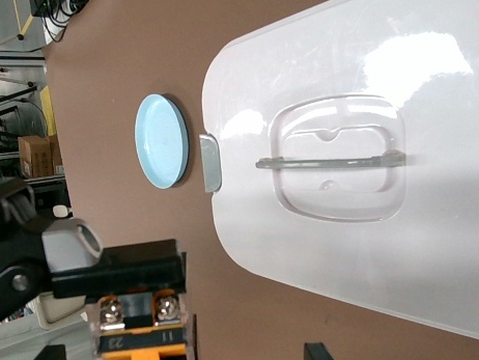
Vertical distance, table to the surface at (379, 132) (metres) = 0.151
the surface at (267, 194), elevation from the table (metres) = 0.153
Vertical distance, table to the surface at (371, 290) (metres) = 0.150
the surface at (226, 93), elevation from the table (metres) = 0.156
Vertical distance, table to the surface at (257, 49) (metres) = 0.155
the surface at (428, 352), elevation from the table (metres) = 0.000
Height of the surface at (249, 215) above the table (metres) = 0.154
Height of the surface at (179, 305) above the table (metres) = 0.338
